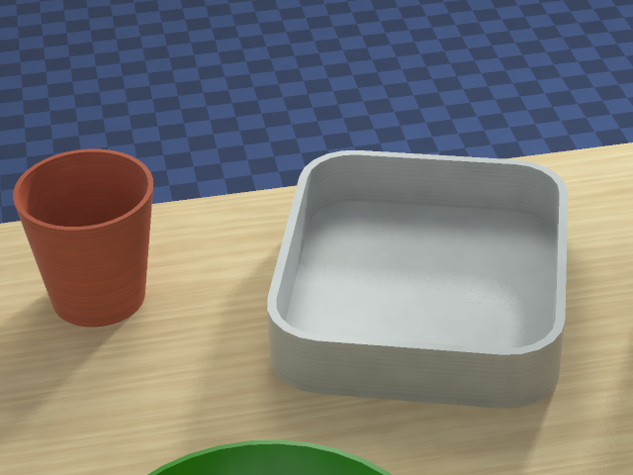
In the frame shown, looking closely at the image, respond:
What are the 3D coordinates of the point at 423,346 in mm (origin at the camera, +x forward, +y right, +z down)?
(847, 59, 60)

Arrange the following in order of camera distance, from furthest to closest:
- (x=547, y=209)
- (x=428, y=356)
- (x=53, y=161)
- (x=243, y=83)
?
(x=243, y=83) > (x=547, y=209) > (x=53, y=161) > (x=428, y=356)

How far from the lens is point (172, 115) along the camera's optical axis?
2.393m

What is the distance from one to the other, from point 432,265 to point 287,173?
1306 millimetres

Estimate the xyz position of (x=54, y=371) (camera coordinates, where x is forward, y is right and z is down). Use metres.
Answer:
(0.898, -0.152, 0.078)

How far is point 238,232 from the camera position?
1.001 meters

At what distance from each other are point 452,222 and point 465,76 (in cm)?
149.2

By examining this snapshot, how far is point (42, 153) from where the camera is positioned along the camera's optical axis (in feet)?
7.598

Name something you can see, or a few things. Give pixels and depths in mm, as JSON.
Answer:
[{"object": "cup", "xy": [95, 255], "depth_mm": 886}]

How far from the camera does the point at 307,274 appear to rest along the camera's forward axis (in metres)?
0.959

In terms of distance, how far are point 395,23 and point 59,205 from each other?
172.4cm

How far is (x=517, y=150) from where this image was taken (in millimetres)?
2292

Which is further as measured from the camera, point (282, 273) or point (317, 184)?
point (317, 184)

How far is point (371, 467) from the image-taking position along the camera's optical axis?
2.518ft

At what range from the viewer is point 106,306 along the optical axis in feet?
3.010

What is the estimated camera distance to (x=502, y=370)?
0.847 m

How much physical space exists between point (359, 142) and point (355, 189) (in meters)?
1.310

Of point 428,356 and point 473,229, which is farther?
point 473,229
